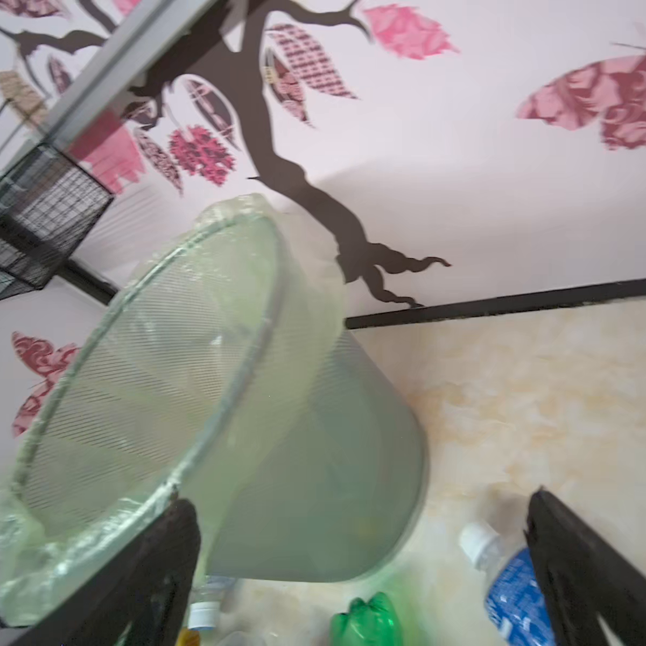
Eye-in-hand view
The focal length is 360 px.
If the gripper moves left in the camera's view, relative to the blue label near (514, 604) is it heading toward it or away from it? Away from it
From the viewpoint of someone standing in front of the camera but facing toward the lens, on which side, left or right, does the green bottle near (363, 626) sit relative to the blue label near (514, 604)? Right
